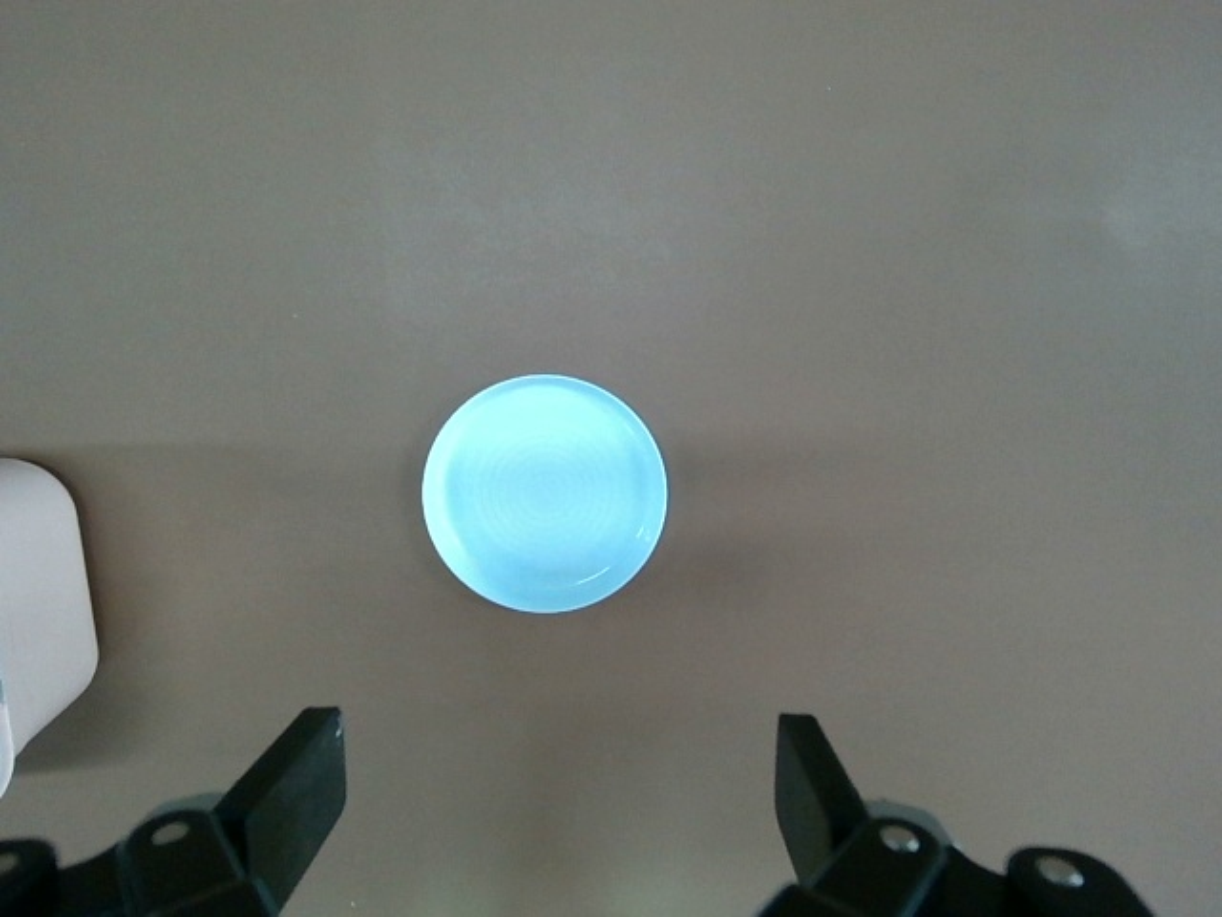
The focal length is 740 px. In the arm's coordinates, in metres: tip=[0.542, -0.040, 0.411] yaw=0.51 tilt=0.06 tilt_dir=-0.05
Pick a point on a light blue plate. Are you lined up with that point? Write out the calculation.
Light blue plate: pixel (545, 472)
Spot straight below the gripper: (570, 461)
Offset right in the image ≈ -0.020 m
Offset up in the image ≈ -0.008 m
Image right, in the arm's axes = (cos(yaw), sin(yaw)) = (cos(0.51), sin(0.51)) = (0.873, 0.488)
Image up, in the arm's axes = (-sin(yaw), cos(yaw)) = (-0.488, 0.873)
Move = offset right · image right + offset up · image up = -0.020 · (0.873, 0.488) + (-0.008) · (-0.488, 0.873) = (-0.014, -0.017) m
Target = tip + move = (0.542, -0.040) + (-0.014, -0.017) = (0.528, -0.057) m
Length of the move = √((-0.014)² + (-0.017)²) = 0.022 m
Lined up (within 0.02 m)? 0.022 ≥ 0.02, so no
